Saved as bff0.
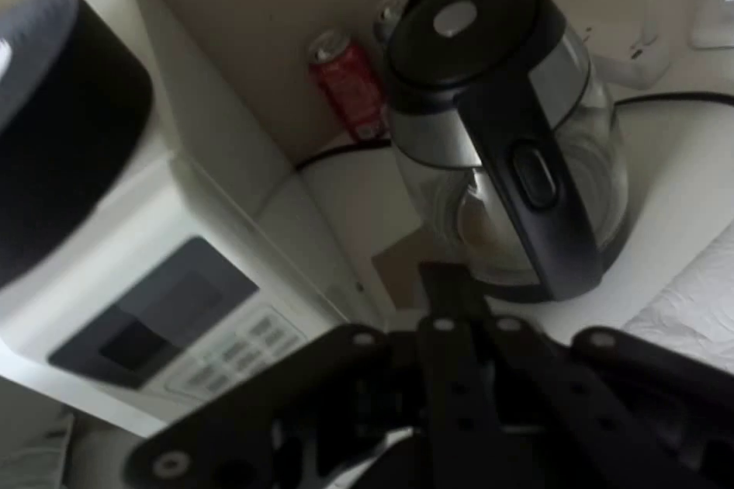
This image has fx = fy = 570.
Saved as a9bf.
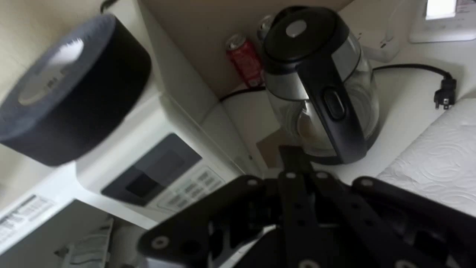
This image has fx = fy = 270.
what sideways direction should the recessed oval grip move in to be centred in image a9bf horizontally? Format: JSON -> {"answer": "left"}
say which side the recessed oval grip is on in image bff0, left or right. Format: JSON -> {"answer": "right"}
